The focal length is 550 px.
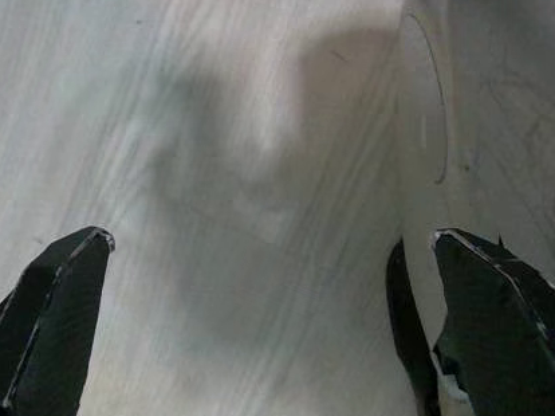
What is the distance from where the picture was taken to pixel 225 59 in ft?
1.426

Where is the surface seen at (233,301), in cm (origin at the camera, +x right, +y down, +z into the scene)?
(-3.6, 7.5, 44.8)

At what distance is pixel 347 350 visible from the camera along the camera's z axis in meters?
0.441

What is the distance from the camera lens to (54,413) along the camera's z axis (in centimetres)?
8.0

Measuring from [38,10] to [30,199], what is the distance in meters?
0.157

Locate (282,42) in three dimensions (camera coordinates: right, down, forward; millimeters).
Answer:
(3, -133, 433)

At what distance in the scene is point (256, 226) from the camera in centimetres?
44.3

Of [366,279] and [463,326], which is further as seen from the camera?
[366,279]

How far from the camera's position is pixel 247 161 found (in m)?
0.440

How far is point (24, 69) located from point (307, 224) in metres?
0.266

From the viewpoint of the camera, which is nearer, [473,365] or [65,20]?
[473,365]

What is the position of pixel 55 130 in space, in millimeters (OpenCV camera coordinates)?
(-184, -64, 438)

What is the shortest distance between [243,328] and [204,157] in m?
0.142

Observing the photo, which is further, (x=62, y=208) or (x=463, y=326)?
(x=62, y=208)

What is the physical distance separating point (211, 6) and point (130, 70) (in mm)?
84

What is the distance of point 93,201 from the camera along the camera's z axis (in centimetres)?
44.6

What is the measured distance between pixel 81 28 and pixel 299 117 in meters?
0.193

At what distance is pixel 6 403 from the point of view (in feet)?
0.219

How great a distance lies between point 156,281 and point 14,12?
0.252m

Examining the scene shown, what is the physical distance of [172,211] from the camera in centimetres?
44.7

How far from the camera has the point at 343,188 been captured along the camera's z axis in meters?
0.438
